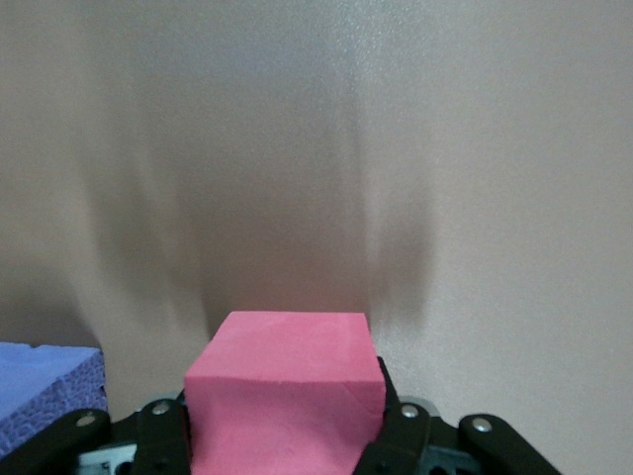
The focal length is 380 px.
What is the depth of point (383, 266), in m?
0.164
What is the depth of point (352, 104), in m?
0.153
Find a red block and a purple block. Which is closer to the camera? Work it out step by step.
Red block: pixel (284, 390), depth ≈ 11.3 cm
Purple block: pixel (46, 381), depth ≈ 14.7 cm
Comparison: 11.3 < 14.7
Closer: red block
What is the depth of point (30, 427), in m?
0.135
